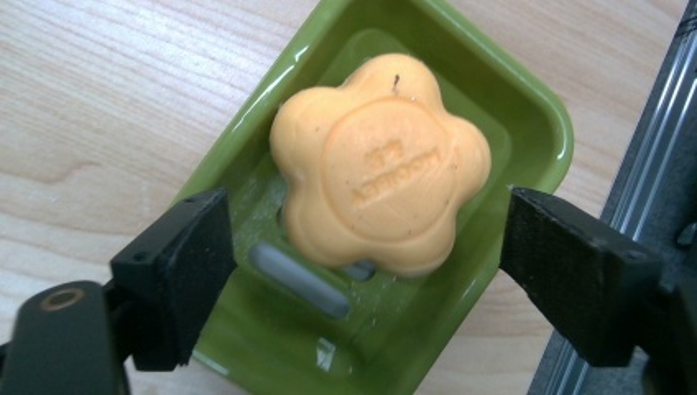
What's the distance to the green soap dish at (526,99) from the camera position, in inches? It's roughly 5.0 in from the lens.
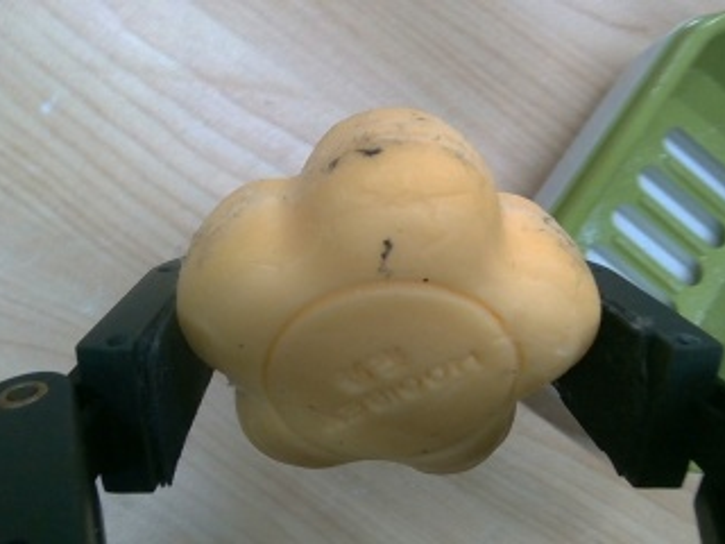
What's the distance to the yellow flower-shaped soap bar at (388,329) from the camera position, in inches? It's roughly 2.4 in from the lens.
